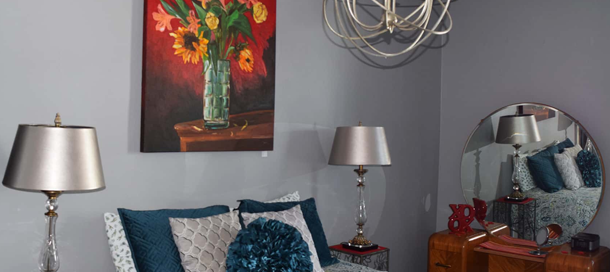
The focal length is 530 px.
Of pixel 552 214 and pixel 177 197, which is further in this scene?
pixel 552 214

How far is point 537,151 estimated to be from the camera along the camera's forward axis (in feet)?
13.7

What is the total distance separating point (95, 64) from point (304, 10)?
157cm

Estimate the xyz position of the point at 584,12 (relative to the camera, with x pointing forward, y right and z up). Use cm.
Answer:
(412, 215, 95)

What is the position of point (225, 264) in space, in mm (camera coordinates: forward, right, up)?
(2441, -368, -589)

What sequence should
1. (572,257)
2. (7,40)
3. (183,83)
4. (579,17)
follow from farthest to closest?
1. (579,17)
2. (572,257)
3. (183,83)
4. (7,40)

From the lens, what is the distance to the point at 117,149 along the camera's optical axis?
102 inches

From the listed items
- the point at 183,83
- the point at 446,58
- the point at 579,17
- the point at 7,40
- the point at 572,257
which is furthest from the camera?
the point at 446,58

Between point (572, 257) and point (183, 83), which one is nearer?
point (183, 83)

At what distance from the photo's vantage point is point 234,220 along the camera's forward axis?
8.84 feet

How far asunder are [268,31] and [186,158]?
96cm

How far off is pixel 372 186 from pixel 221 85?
1.69m

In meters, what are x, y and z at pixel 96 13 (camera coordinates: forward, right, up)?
(2.50, -0.98, 0.58)

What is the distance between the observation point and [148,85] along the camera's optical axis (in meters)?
2.66

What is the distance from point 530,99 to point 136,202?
3274 millimetres

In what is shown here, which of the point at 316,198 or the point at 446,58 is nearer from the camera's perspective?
the point at 316,198

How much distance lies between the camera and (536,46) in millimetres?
4374

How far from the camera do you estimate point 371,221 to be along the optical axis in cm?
420

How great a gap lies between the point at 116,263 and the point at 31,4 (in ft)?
3.94

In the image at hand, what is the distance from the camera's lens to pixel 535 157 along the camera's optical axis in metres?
4.18

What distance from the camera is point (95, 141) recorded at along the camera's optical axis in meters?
2.05

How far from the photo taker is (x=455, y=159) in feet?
15.8

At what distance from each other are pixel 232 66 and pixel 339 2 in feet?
3.91
